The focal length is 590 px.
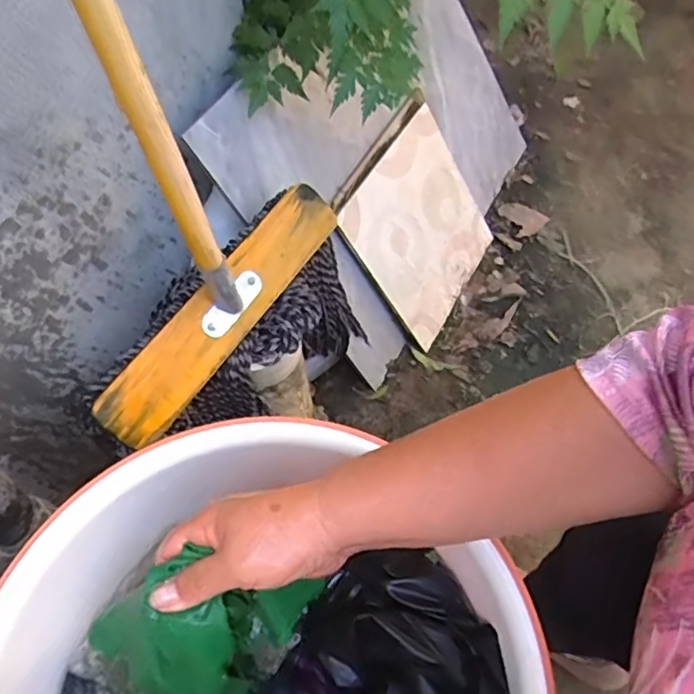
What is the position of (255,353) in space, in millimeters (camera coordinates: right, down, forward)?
(-104, 8, 677)

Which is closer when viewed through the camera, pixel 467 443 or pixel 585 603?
pixel 467 443

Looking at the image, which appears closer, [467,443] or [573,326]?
[467,443]

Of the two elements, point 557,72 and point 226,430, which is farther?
point 557,72

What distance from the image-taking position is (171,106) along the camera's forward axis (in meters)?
0.74

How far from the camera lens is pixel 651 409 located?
29.9 centimetres

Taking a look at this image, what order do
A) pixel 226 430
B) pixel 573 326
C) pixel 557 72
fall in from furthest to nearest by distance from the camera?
pixel 557 72 → pixel 573 326 → pixel 226 430

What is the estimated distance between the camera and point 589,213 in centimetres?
116.6

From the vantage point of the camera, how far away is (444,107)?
110.7 centimetres

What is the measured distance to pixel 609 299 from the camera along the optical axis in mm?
1074

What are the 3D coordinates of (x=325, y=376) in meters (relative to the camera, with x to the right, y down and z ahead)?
(-0.036, 0.050, 1.005)

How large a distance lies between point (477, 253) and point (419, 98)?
0.29 metres

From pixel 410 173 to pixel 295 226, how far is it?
343mm

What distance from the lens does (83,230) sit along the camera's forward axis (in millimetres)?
667

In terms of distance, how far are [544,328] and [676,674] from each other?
32.97 inches

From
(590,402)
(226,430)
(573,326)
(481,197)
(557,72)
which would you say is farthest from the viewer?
(557,72)

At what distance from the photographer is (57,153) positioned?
60.1 cm

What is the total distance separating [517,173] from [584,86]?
32.7cm

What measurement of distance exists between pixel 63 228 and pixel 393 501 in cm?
49.8

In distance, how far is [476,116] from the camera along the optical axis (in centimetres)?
113.9

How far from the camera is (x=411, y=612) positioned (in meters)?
0.41

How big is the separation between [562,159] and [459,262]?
1.277 feet

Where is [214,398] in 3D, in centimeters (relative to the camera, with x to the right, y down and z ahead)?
(-15.4, 6.0, 69.1)
